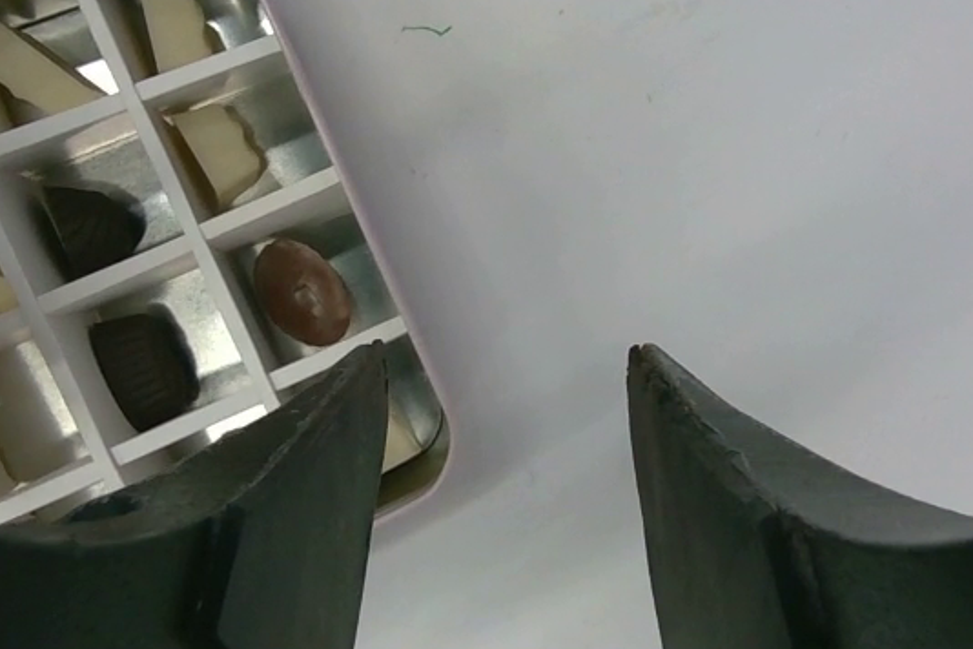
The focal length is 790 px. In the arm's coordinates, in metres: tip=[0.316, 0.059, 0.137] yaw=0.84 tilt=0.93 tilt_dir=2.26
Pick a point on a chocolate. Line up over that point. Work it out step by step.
Chocolate: at (299, 287)
Going straight down, the gripper lands at: (436, 329)
Offset right in the picture ≈ -0.044 m
Offset up in the picture ≈ 0.014 m
Picture right, in the arm's axes = (cos(yaw), sin(yaw)) = (cos(0.84), sin(0.84)) = (0.667, 0.745)
Picture up, in the arm's axes = (-sin(yaw), cos(yaw)) = (-0.745, 0.667)
Move = offset right · picture right + offset up · picture up = -0.044 · (0.667, 0.745) + 0.014 · (-0.745, 0.667) = (-0.040, -0.023) m
New position = tip + move = (0.316, 0.059) + (-0.040, -0.023) = (0.276, 0.036) m
Distance to move = √((-0.040)² + (-0.023)²) = 0.046 m
Lined up to begin with (within 0.02 m)? 0.046 ≥ 0.02, so no
